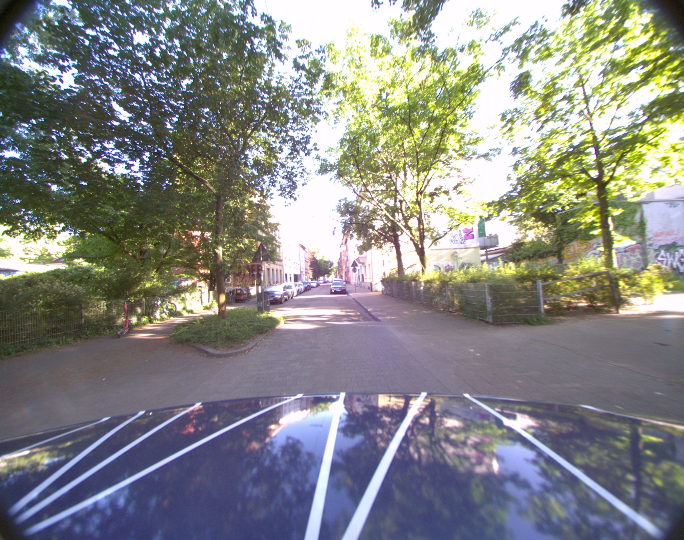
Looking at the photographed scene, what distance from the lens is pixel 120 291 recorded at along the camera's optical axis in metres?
11.1

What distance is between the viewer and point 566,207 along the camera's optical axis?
879 inches

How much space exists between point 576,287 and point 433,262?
55.5 feet

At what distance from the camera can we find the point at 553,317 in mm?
7251

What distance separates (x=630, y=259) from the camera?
13611 mm

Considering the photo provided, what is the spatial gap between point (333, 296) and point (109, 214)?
1972 centimetres

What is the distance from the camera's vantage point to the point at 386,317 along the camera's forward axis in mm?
9868

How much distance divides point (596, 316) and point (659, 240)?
1254 cm

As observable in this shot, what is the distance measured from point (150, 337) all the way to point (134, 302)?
13.0ft

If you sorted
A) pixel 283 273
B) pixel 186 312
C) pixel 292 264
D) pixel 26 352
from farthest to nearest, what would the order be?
pixel 292 264 → pixel 283 273 → pixel 186 312 → pixel 26 352

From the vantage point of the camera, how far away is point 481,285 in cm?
751

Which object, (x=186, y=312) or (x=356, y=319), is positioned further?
(x=186, y=312)

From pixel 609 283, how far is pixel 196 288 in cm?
1903

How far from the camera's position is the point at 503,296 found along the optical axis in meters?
6.45

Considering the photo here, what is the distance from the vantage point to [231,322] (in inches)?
314

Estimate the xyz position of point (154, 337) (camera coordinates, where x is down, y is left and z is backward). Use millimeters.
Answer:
(2244, 6491, -8271)

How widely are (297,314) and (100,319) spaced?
7334 millimetres

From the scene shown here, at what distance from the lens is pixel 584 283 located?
23.6 feet

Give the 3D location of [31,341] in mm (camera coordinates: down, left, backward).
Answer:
(1865, 8429, -6500)

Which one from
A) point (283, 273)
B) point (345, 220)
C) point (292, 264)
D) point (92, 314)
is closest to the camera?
point (92, 314)

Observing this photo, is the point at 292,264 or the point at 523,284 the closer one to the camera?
the point at 523,284

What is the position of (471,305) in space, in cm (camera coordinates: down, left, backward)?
(101, -391, -731)

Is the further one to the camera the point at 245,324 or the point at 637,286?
the point at 637,286
